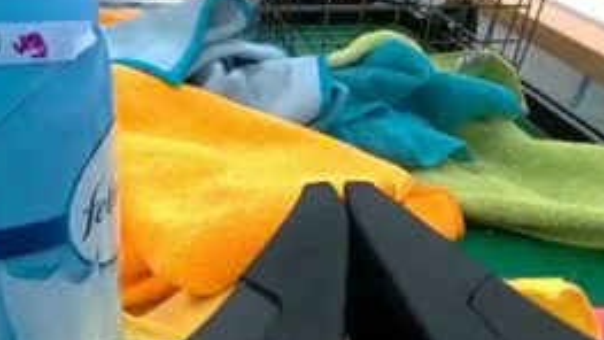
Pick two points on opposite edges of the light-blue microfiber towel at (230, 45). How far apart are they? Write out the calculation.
True size ≈ 11.3 cm
Edges: (139, 17), (328, 75)
Apparent size = √((328 − 139)² + (75 − 17)²) = 198 px
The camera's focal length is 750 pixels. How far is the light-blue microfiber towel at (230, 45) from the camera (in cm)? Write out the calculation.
Distance = focal length × true size / apparent size = 750 × 11.3 / 198 = 42.8 cm
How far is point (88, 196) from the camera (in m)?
0.193
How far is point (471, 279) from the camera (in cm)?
7.4
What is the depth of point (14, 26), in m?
0.167
